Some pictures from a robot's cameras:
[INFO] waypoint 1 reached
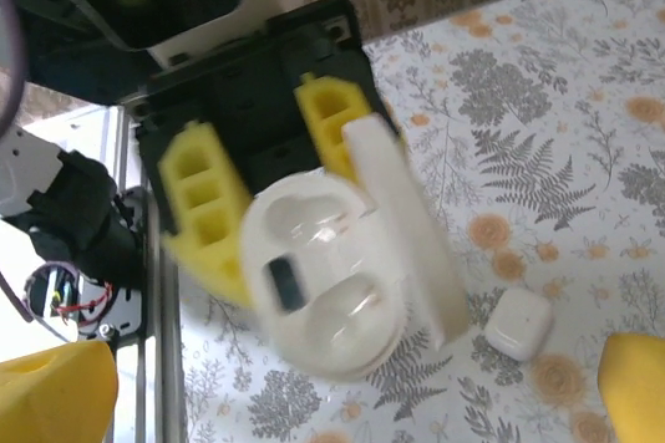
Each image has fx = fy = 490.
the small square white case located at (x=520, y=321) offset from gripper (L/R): 0.14 meters right
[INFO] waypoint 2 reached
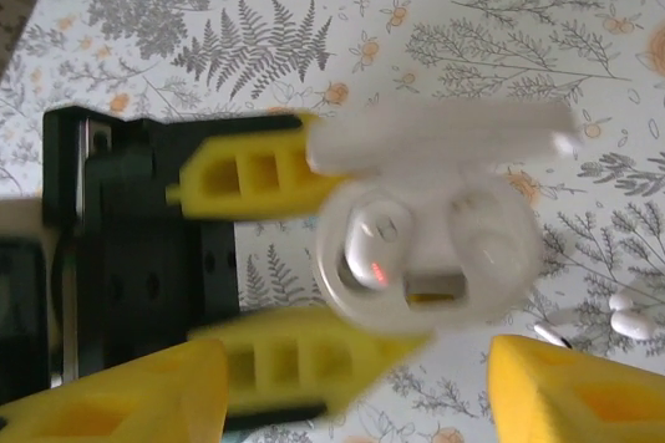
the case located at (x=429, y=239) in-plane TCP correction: 0.02 meters right and 0.01 meters up
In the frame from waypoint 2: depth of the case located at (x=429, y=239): 0.12 meters
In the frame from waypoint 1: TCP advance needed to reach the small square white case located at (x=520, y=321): 0.24 meters
